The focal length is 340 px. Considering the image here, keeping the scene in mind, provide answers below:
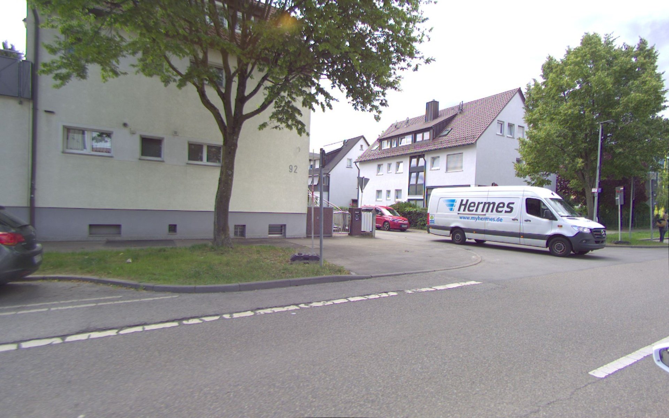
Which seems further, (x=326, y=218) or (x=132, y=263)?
(x=326, y=218)

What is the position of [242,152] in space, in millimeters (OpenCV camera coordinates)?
(-3684, -2207, 13345)

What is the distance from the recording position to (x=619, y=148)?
1899 centimetres

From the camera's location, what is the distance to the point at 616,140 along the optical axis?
60.4ft

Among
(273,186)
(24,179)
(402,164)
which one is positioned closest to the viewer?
(24,179)

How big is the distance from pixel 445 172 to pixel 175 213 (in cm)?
2329

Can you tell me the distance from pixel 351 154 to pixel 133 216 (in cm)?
3950

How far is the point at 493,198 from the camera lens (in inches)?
575

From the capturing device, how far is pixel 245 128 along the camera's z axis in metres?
13.4

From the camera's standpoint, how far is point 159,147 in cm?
1211

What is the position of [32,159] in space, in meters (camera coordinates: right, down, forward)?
(-9.01, -1.48, 10.14)

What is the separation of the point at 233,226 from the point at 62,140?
5.92m

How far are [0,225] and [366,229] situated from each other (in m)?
13.6

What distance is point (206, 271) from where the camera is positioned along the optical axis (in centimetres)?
740

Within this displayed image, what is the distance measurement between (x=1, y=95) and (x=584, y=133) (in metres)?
26.8

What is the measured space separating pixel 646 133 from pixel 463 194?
10.7 meters

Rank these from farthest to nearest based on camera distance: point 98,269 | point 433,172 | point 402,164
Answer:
point 402,164, point 433,172, point 98,269

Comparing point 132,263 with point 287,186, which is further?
point 287,186

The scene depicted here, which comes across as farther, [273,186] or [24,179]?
[273,186]

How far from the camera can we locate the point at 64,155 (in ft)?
34.6

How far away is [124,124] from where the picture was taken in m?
11.3

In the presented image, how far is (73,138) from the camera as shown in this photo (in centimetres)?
1091

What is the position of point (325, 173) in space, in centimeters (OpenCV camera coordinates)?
(-158, -513, 4798)
